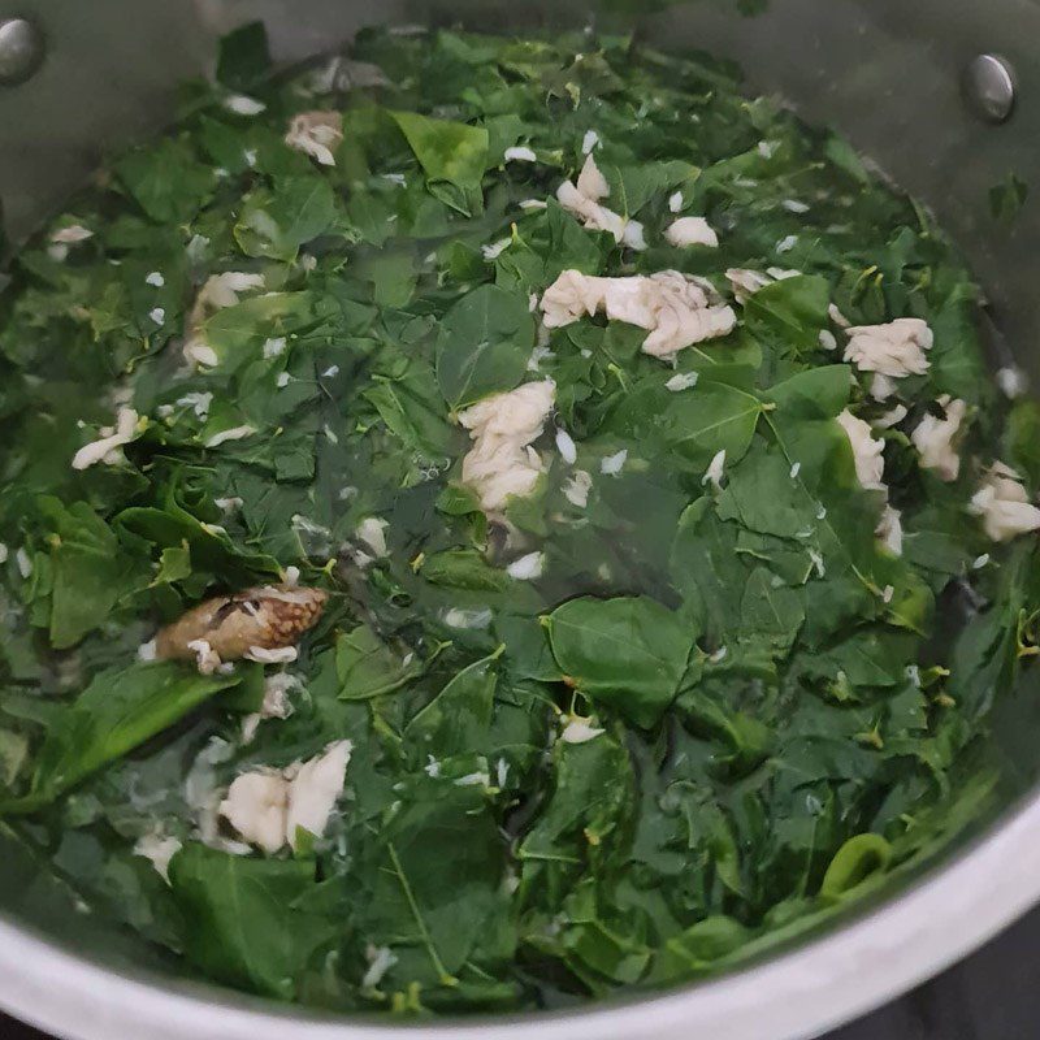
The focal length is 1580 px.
Of the leafy vegetable near (x=250, y=917) and the spot at pixel (x=554, y=581), the more remote from the camera is the spot at pixel (x=554, y=581).
The browned fish piece lies at roughly 10 in from the camera.
The range from the camera to the metal rivet near (x=991, y=87) is 12 in.
Straight-line distance, the spot at pixel (x=182, y=592) to the metal rivet near (x=991, y=87): 7 in.
The depth of the spot at pixel (x=182, y=592) is 11 in.
The scene depth at the green leaf near (x=437, y=880) is 10 in.
Measured point to point, the green leaf near (x=437, y=880) and the browned fish piece near (x=243, y=623) are 2 in apart.
In this image, the depth of the spot at pixel (x=29, y=749) is roughly 10 in.
